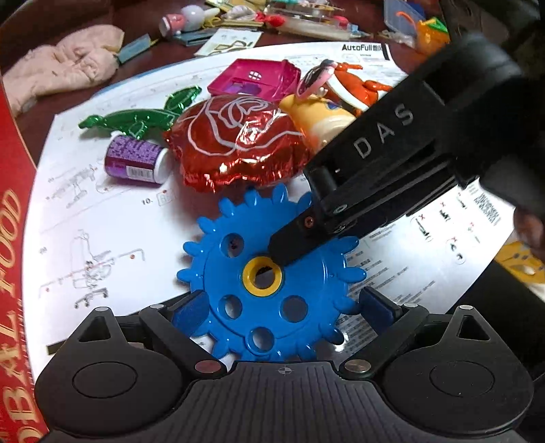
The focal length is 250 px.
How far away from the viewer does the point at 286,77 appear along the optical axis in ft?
1.055

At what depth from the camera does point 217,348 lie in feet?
0.433

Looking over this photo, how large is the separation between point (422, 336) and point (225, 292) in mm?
111

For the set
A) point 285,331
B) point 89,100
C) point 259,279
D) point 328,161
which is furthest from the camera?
point 89,100

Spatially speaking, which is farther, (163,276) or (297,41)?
(297,41)

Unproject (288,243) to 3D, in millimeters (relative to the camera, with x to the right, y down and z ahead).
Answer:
(3, 6, 137)

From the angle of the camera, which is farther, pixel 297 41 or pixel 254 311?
pixel 297 41

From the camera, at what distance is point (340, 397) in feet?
0.161

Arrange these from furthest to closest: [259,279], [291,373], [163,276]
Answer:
[163,276]
[259,279]
[291,373]

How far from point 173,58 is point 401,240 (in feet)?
2.115

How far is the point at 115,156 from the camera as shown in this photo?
19.0 centimetres

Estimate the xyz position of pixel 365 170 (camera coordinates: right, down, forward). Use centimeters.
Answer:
(2.5, -1.9, 7.3)

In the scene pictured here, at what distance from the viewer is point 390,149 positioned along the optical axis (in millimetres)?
64

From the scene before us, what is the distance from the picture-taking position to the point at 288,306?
0.493 ft

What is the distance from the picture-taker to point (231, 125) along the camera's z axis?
0.178 meters

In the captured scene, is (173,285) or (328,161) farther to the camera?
(173,285)

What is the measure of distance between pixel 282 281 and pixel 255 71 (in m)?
0.319

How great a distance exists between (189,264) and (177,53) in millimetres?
619

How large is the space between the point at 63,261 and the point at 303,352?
22.2cm

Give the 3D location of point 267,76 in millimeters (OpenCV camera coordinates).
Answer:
(-21, -226, 322)

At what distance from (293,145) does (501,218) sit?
12.34 inches

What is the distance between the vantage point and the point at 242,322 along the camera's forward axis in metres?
0.140

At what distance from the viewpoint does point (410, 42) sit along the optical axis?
0.848m
